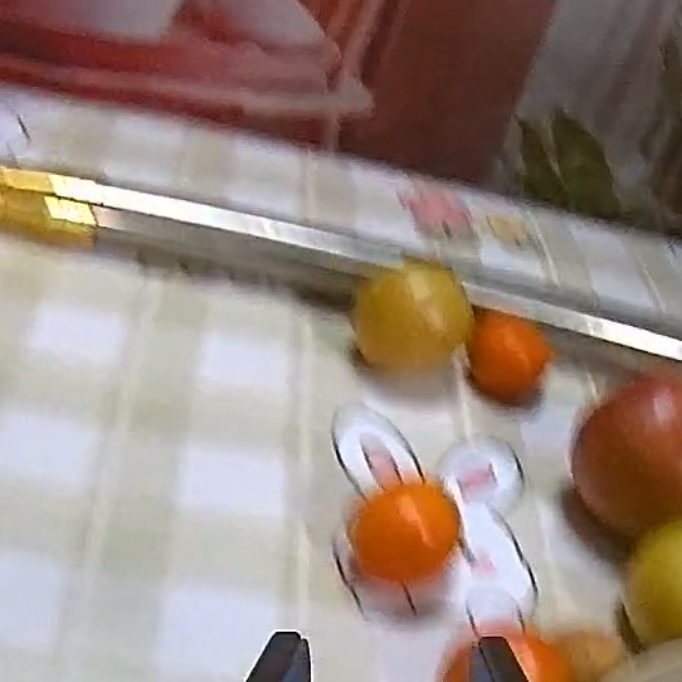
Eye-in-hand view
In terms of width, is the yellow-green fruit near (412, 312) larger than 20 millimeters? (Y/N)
Y

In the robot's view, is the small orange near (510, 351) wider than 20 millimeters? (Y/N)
Y

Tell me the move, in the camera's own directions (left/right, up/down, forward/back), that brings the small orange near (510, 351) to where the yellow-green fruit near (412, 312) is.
41 millimeters left, then 13 millimeters up, then 23 millimeters back

